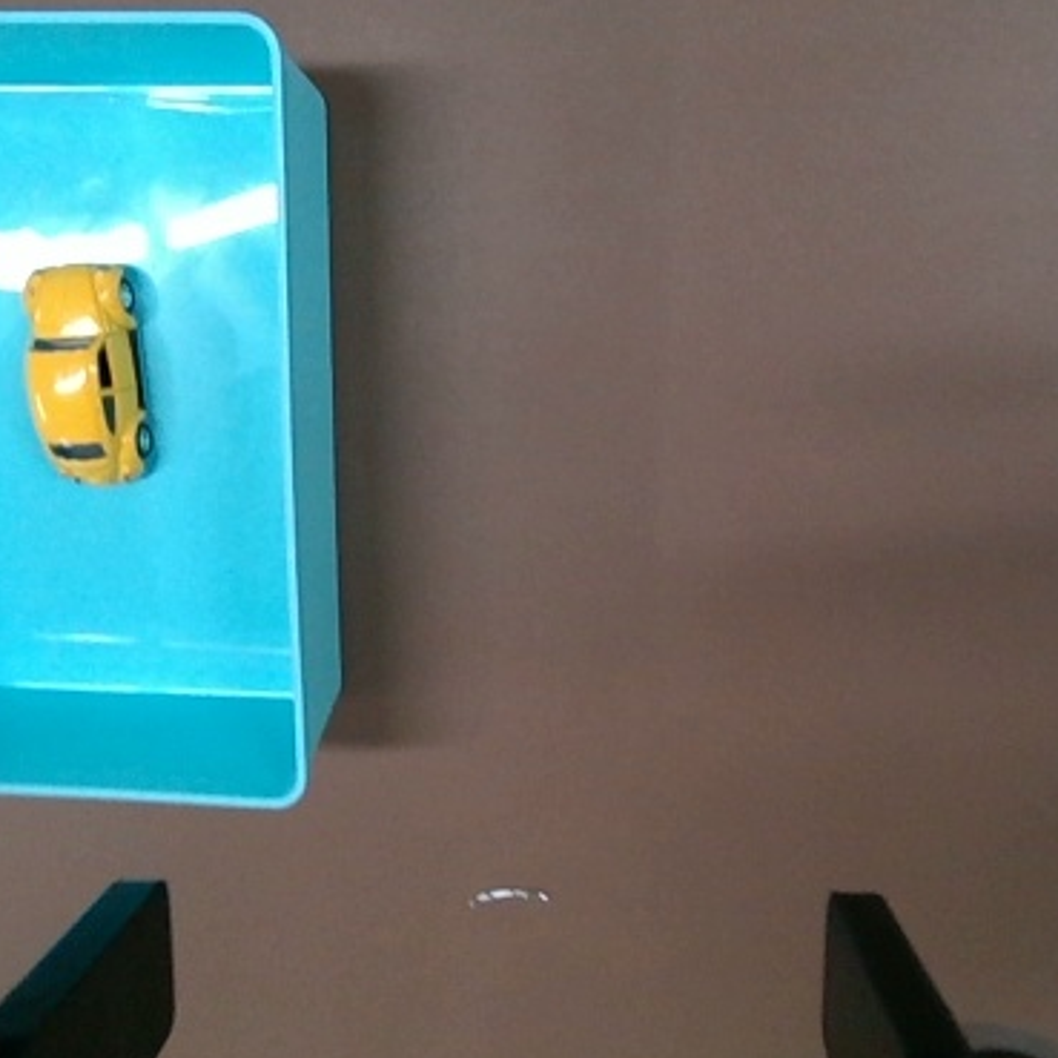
The span of the yellow beetle car along its longest direction is 0.10 m.
